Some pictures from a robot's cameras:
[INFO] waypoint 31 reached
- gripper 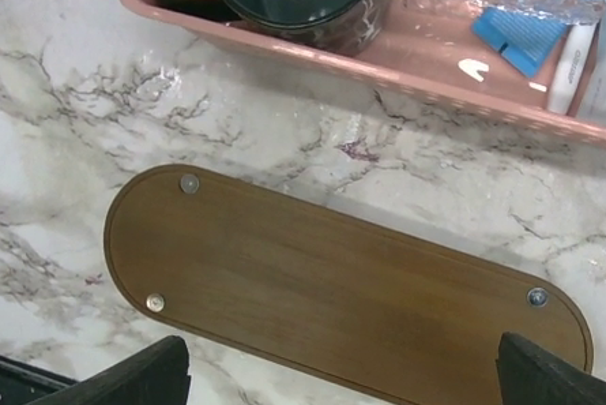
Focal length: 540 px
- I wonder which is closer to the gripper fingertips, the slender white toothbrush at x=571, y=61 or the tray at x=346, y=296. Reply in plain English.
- Go with the tray.
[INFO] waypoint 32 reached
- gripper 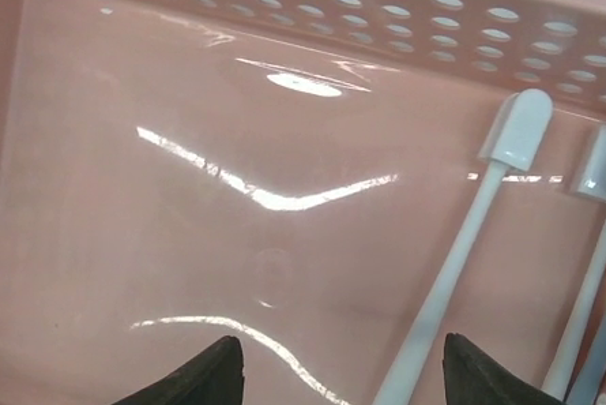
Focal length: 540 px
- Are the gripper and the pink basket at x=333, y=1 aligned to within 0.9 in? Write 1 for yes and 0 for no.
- 0
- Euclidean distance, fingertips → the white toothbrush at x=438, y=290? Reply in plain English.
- Around 2.6 in to the white toothbrush at x=438, y=290.
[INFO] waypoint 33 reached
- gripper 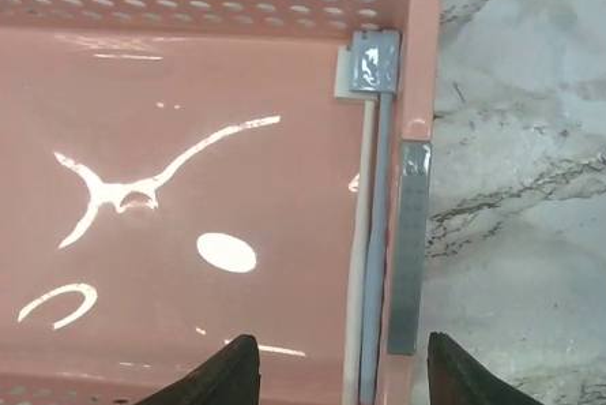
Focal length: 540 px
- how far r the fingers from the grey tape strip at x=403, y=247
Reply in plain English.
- roughly 2.4 in
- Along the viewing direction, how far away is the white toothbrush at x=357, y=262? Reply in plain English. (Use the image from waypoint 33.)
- That's 10.6 in.
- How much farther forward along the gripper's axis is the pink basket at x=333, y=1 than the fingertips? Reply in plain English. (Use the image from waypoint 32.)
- 3.4 in forward.
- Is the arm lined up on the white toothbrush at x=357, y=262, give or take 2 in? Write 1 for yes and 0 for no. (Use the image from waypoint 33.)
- 0
